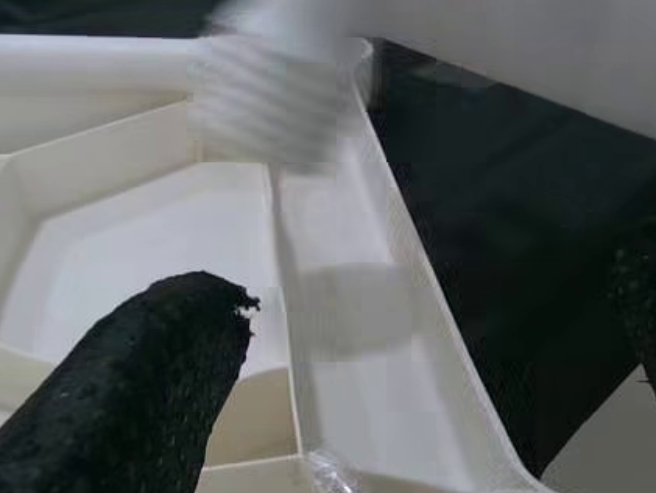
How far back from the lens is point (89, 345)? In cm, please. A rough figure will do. The depth is 8cm.
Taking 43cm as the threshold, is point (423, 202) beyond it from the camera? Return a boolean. False
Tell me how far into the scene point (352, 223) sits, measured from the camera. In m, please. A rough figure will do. 0.30m or so.
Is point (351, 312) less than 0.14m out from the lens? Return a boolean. False
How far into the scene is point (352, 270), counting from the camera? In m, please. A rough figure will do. Roughly 0.28m.
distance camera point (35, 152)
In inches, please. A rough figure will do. Looks like 12in.
